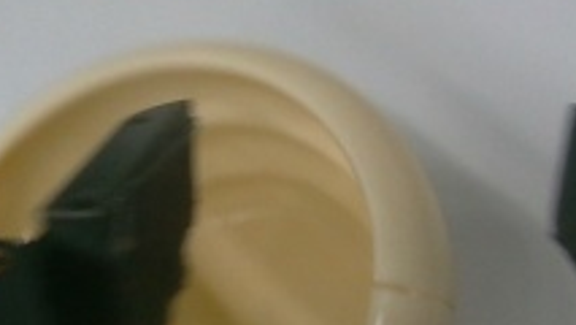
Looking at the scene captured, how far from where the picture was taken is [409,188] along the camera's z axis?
103 mm

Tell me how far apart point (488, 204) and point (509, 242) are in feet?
0.046

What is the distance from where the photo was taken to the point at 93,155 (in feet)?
0.270

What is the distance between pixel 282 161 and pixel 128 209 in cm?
9.7

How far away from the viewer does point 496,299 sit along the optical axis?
0.594ft

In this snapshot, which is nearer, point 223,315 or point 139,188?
point 139,188

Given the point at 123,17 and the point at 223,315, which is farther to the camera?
the point at 123,17

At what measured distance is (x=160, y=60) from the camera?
0.119 meters

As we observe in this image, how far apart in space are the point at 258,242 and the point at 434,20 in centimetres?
10.9

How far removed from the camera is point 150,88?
12.6 cm

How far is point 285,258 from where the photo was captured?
195mm

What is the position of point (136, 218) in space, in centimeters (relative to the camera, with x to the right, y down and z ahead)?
(-1.8, 0.7, 7.3)

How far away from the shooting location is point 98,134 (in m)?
0.118

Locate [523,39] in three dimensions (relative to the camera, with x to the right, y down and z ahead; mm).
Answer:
(89, -47, 215)

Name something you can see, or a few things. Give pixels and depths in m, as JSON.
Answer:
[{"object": "cup", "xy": [288, 236], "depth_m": 0.198}]

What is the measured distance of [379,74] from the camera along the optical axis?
8.67 inches

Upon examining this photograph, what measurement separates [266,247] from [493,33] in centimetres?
11.7

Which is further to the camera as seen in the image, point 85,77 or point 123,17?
point 123,17
